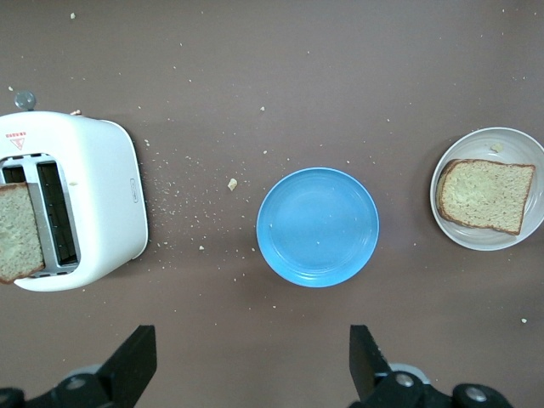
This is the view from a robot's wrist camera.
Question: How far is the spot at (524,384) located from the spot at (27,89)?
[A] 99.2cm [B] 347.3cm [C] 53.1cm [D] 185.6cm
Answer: [A]

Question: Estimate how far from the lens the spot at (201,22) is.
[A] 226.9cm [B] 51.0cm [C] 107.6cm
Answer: [B]

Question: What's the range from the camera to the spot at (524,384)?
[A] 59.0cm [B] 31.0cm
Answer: [A]

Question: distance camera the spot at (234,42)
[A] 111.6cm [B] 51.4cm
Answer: [B]

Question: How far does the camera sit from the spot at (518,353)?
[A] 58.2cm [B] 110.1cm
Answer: [A]

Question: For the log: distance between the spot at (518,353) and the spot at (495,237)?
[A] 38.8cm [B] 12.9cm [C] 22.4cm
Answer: [C]

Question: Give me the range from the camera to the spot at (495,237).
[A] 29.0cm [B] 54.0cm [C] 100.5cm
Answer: [B]

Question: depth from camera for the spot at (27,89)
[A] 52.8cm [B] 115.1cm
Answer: [A]

